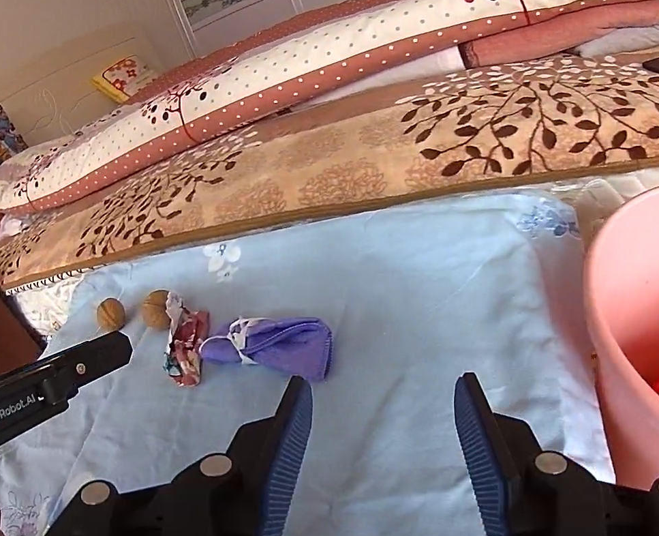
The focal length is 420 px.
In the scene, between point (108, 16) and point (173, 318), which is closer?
point (173, 318)

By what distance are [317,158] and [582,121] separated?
1.036 ft

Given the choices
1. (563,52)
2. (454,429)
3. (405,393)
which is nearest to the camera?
(454,429)

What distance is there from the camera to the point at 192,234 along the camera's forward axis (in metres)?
0.54

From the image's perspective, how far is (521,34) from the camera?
0.52 metres

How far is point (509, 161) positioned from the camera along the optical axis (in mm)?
395

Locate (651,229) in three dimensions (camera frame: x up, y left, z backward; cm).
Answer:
(2.8, -21.4, -22.0)

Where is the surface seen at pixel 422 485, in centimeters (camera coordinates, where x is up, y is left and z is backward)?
(-10.2, -4.1, -17.5)

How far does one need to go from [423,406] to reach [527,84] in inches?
17.29

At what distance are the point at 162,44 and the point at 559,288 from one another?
282.9 centimetres

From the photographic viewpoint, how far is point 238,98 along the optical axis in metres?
0.68

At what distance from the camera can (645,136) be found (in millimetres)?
333

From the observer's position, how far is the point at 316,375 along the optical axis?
250mm

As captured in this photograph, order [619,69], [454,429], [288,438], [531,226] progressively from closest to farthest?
[288,438], [454,429], [531,226], [619,69]

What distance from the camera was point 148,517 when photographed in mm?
70

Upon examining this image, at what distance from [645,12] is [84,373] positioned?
78.8 centimetres

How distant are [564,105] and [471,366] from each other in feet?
1.16

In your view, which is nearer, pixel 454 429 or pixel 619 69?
pixel 454 429

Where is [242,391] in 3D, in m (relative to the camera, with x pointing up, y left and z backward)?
(-0.081, 0.060, -0.269)

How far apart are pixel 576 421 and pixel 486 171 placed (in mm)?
303

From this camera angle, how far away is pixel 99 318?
38.3 centimetres

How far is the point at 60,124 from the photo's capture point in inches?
59.95

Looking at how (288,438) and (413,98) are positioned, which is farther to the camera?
(413,98)
